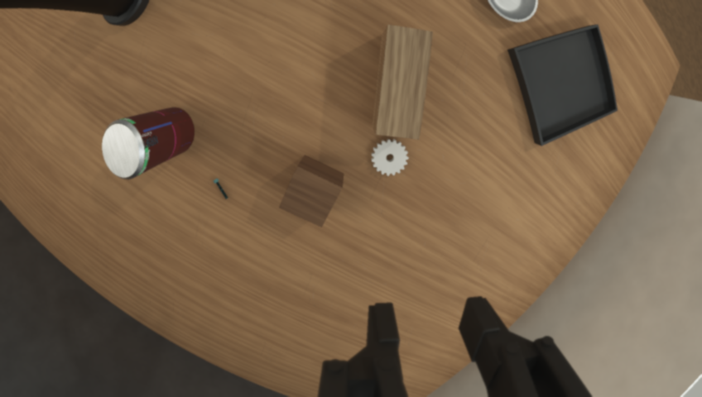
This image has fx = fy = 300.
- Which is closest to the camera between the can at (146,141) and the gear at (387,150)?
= can
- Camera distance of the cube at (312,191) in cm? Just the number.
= 33.7
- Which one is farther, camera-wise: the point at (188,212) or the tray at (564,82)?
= point at (188,212)
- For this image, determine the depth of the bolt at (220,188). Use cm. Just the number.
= 39.0
